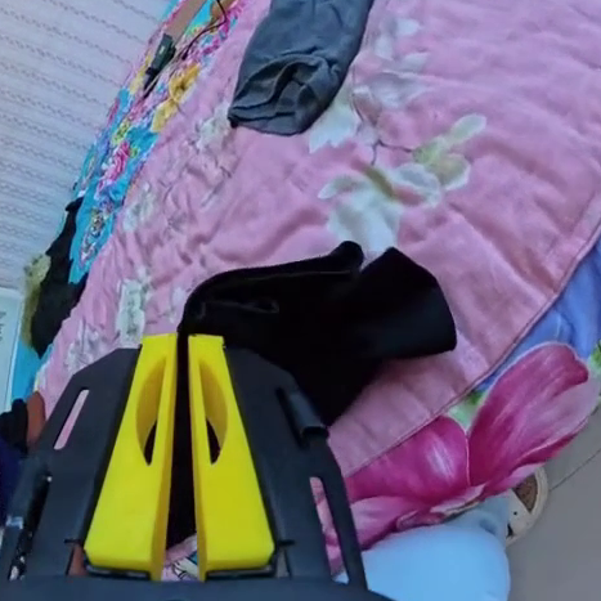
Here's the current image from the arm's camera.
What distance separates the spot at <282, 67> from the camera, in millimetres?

Depth: 512 millimetres.

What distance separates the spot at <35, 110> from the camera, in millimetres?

Depth: 1482 millimetres.

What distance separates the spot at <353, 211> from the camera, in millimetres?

Depth: 368 millimetres.

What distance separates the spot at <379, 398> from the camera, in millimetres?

Depth: 300 millimetres.

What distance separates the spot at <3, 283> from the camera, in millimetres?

Depth: 1966 millimetres.

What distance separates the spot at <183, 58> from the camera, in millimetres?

Depth: 960 millimetres.

